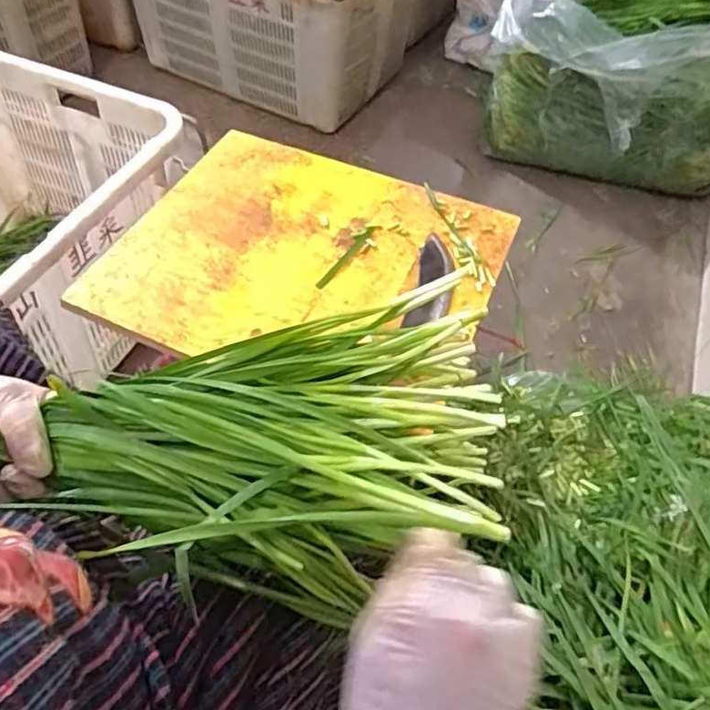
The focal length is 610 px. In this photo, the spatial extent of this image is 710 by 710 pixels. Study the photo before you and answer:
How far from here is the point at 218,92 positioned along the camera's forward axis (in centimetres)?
165.7

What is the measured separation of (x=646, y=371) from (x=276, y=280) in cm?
81.7

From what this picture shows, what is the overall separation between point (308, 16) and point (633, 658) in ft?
4.271

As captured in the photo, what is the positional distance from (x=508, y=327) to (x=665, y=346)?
1.014 ft

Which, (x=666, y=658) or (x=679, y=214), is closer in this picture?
(x=666, y=658)

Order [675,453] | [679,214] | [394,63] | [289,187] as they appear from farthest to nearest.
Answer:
[394,63], [679,214], [289,187], [675,453]

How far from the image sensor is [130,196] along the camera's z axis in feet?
2.904

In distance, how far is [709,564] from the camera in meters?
0.541

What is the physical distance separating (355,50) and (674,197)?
2.752ft

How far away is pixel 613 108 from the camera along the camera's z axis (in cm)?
128.9

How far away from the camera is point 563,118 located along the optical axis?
1.358m

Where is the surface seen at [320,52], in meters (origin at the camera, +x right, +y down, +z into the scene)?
(-0.079, -0.685, 1.363)

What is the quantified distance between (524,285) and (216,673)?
105.0cm

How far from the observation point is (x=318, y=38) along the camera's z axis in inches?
52.62

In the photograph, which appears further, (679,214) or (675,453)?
(679,214)

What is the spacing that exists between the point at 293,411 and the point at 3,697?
20.9 centimetres

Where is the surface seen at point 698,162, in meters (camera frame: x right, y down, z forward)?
(0.745, -0.420, 1.350)

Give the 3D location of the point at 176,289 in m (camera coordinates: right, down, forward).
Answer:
(-0.197, -0.073, 0.659)

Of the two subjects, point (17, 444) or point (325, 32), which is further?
point (325, 32)

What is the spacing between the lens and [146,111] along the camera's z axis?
0.982 m

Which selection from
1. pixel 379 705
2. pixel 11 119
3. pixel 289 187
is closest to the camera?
pixel 379 705

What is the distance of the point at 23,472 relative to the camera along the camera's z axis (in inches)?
13.57

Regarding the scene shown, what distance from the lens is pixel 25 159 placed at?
1.162 m
